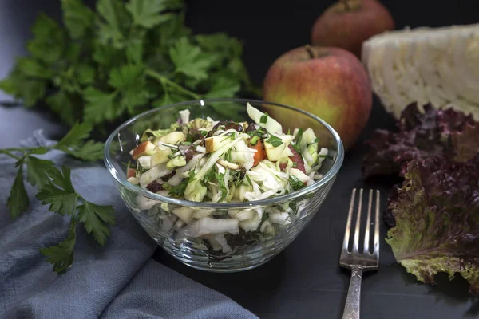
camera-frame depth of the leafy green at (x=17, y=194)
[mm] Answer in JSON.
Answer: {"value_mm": 556}
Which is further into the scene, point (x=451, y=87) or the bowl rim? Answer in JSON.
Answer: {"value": "point (x=451, y=87)"}
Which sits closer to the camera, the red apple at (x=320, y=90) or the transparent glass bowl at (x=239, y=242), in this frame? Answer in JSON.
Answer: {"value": "transparent glass bowl"}
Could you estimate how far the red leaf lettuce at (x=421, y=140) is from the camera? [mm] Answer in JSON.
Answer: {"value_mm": 614}
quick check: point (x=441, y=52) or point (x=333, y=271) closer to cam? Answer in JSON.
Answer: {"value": "point (x=333, y=271)"}
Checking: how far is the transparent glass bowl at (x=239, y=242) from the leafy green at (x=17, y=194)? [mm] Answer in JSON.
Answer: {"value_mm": 159}
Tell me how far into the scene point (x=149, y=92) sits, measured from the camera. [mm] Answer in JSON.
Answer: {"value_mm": 696}
